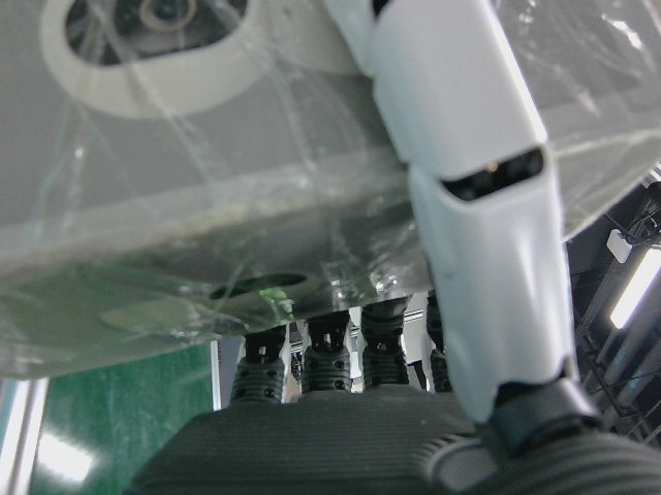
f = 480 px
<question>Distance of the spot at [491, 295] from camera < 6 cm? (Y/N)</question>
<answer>N</answer>
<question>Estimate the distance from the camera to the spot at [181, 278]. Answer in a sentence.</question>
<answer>It's about 13.9 cm away.</answer>
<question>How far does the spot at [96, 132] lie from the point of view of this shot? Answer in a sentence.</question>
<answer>I'd say 12.9 cm.</answer>
